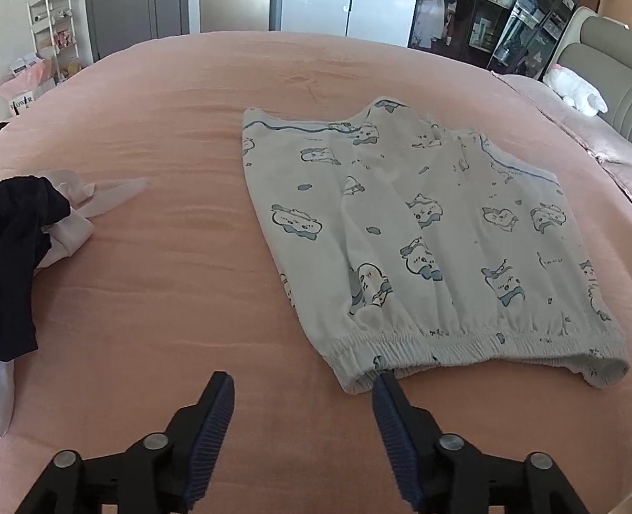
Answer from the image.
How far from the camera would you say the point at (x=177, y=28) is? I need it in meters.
The point at (x=177, y=28) lies at roughly 1.676 m from the camera.
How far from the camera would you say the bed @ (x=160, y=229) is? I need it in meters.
The bed @ (x=160, y=229) lies at roughly 0.241 m from the camera.
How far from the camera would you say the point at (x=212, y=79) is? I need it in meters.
The point at (x=212, y=79) lies at roughly 0.511 m from the camera.
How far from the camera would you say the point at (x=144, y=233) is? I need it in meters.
The point at (x=144, y=233) lies at roughly 0.238 m from the camera.
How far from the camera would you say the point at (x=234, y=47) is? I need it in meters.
The point at (x=234, y=47) lies at roughly 0.712 m from the camera.
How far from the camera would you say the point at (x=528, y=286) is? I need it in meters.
The point at (x=528, y=286) lies at roughly 0.232 m from the camera.
